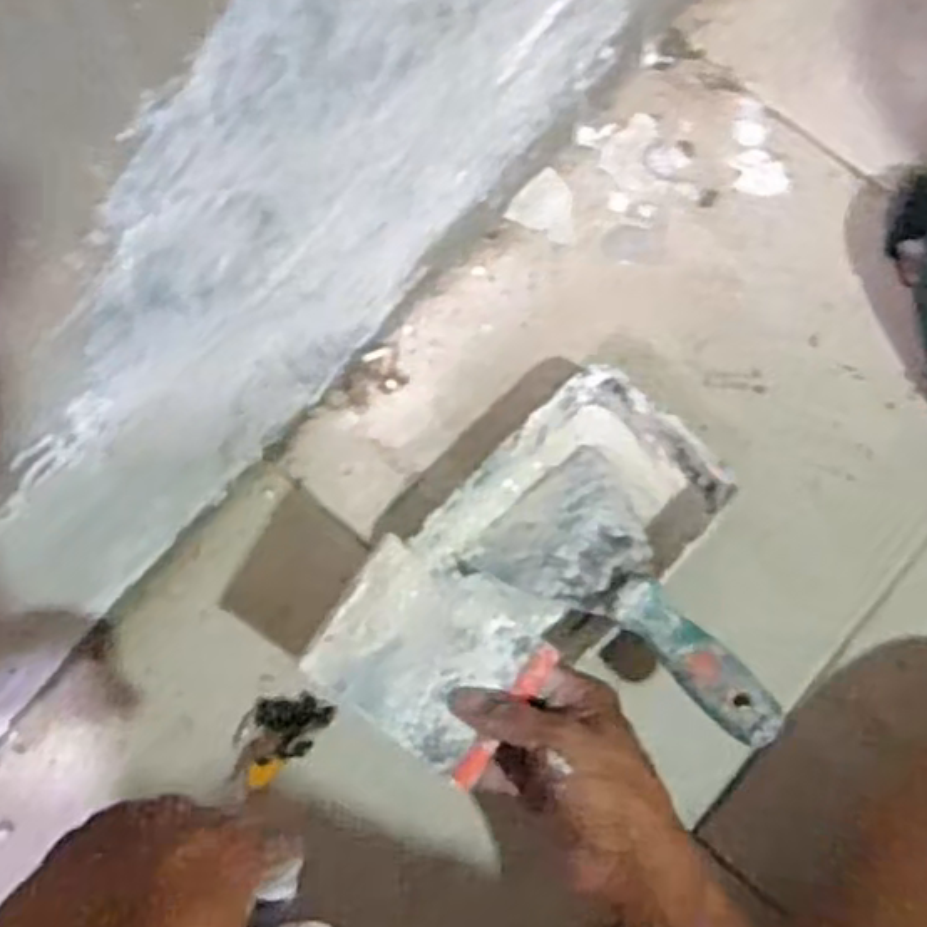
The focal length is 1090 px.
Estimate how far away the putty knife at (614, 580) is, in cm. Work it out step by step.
Edges: (480, 534), (782, 722)
Physical span across the view ≈ 19.2 cm
Span in pixels = √((782 − 480)² + (722 − 534)²) = 356 px
Distance = focal length × physical span / span in pixels = 1090 × 19.2 / 356 = 58.8 cm
